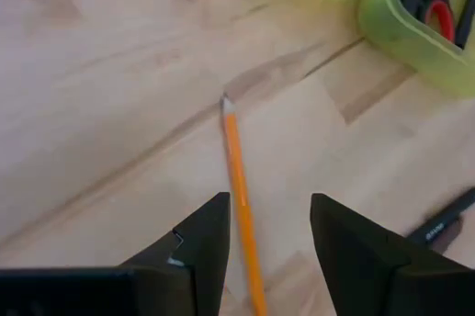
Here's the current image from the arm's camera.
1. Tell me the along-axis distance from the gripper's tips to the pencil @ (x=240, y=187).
about 63 mm
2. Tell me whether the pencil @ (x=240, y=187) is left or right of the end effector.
left
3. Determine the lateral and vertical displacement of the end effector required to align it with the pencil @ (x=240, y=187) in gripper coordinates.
left 13 mm, then down 24 mm
